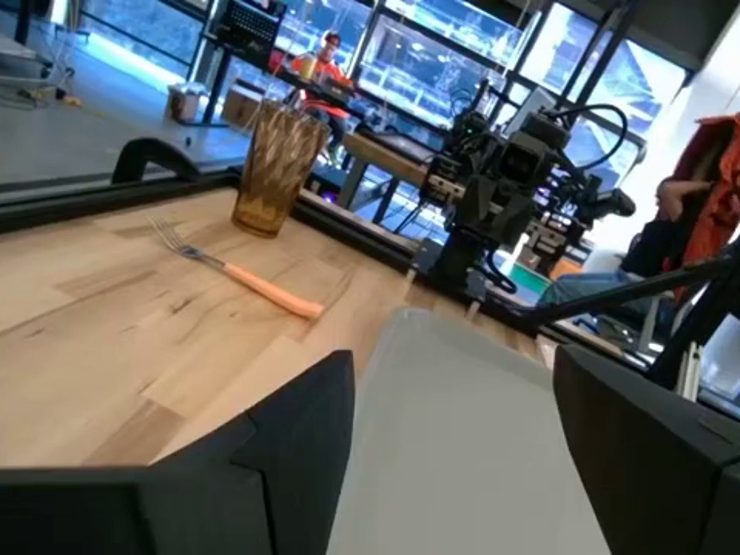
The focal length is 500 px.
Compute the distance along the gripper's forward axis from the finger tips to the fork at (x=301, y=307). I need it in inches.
Approximately 14.5 in.

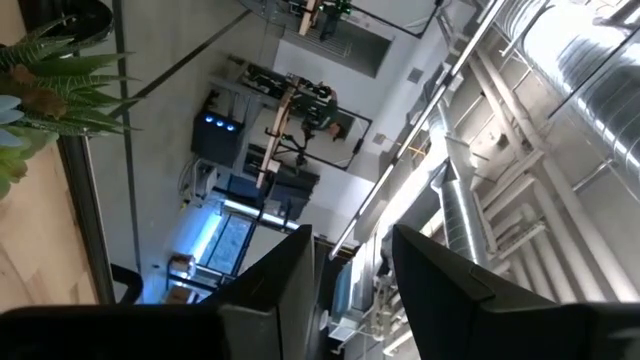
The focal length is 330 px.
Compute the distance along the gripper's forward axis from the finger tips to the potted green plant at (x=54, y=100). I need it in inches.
Approximately 5.4 in.

